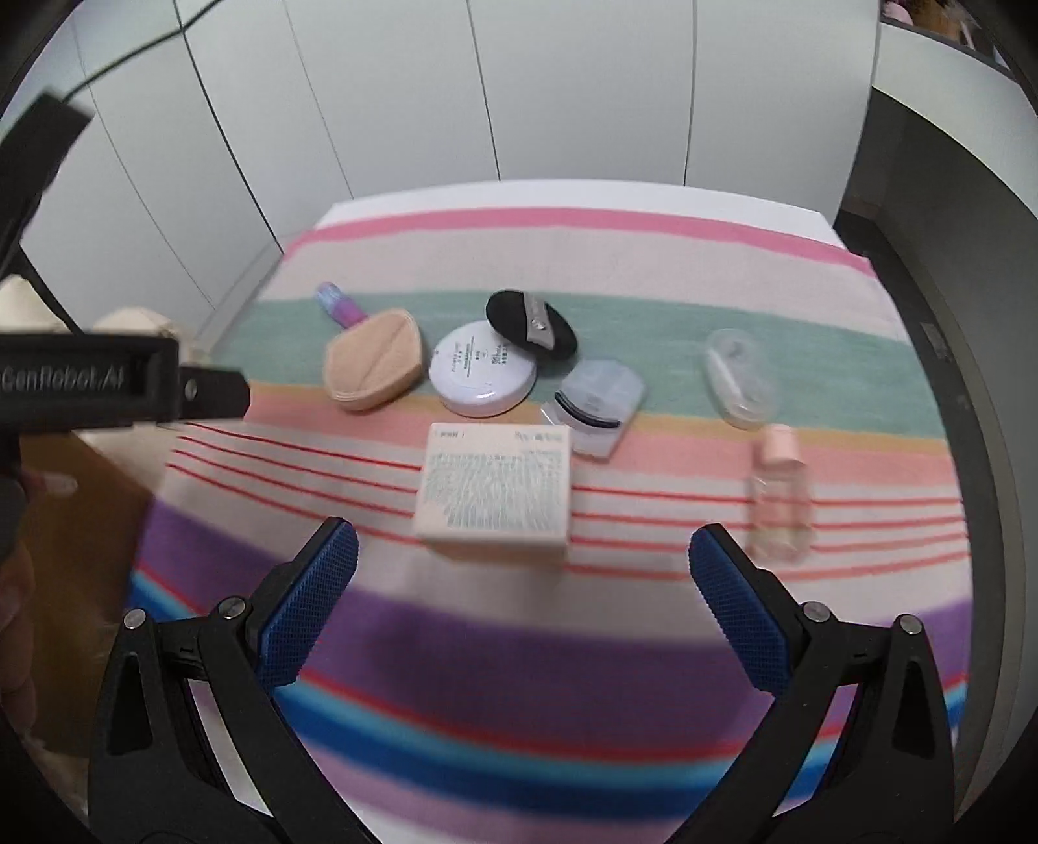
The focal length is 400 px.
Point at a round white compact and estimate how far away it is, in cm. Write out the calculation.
Pixel: (484, 377)
Endpoints: (450, 410), (506, 339)
Span in pixels = sqrt((506 - 450)^2 + (410 - 339)^2) = 90 px
Actual span ≈ 4.7 cm
Distance = focal length * actual span / span in pixels = 400 * 4.7 / 90 = 20.9 cm
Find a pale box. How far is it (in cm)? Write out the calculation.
Pixel: (497, 489)
Endpoints: (419, 485), (570, 490)
Span in pixels = sqrt((570 - 419)^2 + (490 - 485)^2) = 151 px
Actual span ≈ 5.1 cm
Distance = focal length * actual span / span in pixels = 400 * 5.1 / 151 = 13.5 cm
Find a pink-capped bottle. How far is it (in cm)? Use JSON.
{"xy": [779, 494], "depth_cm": 15.9}
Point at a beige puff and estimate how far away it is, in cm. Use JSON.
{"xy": [374, 369], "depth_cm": 21.1}
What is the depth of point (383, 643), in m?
0.146
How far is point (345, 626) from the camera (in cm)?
15.1
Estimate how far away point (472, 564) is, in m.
0.163
